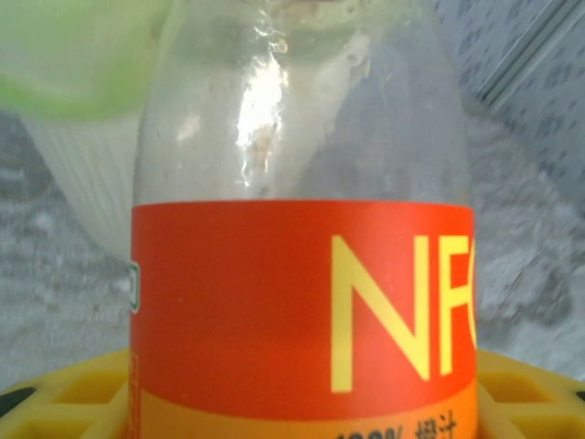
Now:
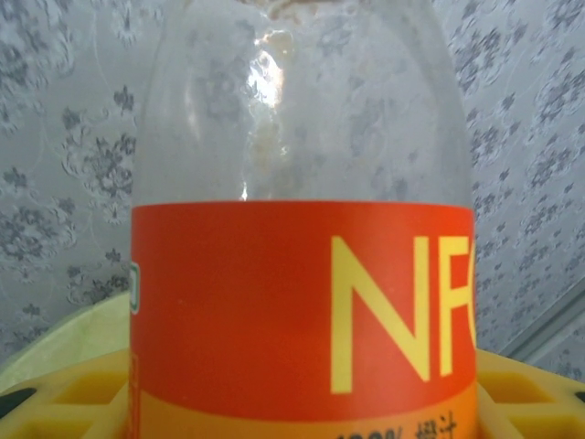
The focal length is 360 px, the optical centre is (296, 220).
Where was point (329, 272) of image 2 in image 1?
moved
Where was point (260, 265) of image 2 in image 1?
moved
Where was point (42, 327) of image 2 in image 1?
out of view
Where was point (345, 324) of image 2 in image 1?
moved
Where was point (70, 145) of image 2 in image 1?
out of view
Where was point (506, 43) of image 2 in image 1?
out of view
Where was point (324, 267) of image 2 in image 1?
moved
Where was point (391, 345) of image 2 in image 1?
moved
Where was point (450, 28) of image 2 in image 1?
out of view
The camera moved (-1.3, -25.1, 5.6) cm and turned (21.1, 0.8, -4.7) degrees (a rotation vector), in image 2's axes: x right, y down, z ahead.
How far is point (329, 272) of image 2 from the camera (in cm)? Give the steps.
In image 1: it moved, so can't triangulate
Depth ≈ 4.5 cm
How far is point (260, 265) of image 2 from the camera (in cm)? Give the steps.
In image 1: it moved, so can't triangulate
Depth ≈ 4.5 cm
